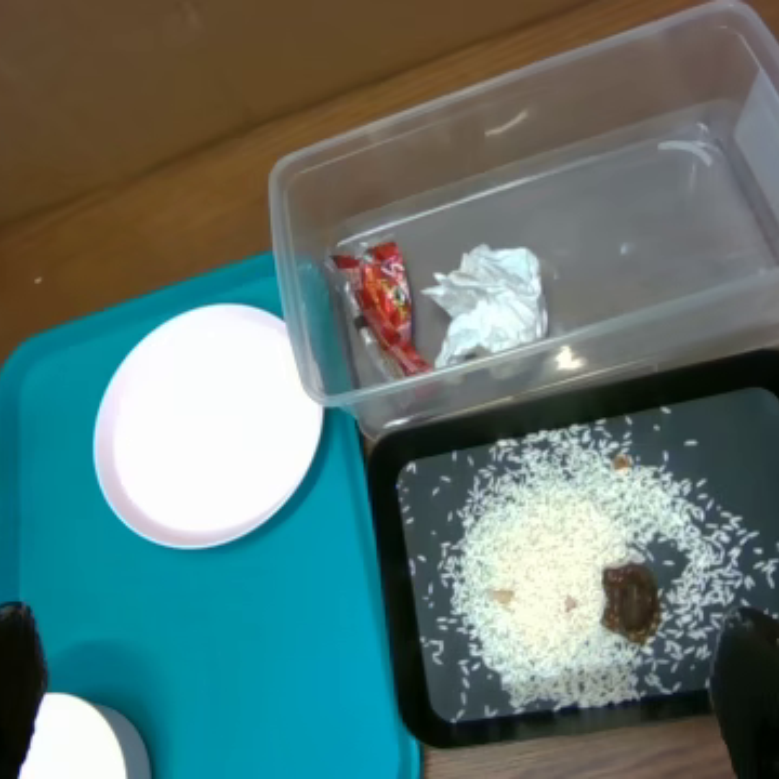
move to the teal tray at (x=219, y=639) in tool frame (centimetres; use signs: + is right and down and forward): -10.8, +28.5, +29.1
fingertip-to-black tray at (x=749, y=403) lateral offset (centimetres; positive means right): +22.9
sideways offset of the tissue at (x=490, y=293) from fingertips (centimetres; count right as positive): +7.2
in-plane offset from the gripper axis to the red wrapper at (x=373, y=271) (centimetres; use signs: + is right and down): -0.4, +6.7
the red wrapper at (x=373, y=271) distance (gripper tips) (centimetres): 43.9
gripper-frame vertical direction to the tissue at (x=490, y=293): down
